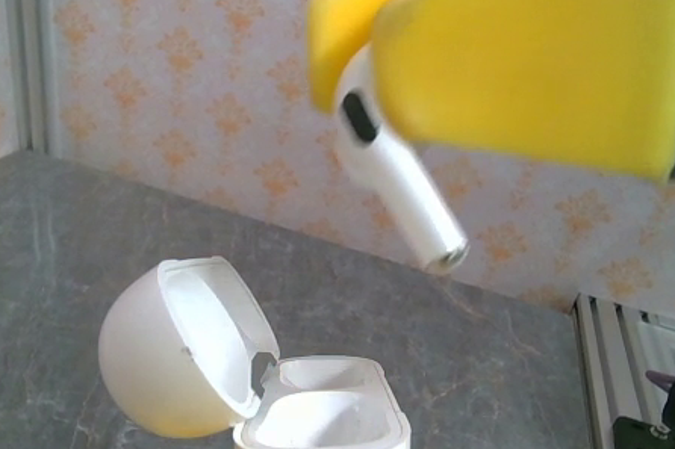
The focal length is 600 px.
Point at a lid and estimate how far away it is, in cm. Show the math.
Pixel: (185, 333)
Endpoints: (147, 274), (224, 428)
Apparent size = sqrt((224 - 147)**2 + (428 - 274)**2) = 172 px
Actual size ~ 2.0 cm
Distance = focal length * actual size / apparent size = 600 * 2.0 / 172 = 7.0 cm
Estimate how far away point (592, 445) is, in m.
0.49
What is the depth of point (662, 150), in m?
0.07
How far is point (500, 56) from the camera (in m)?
0.07
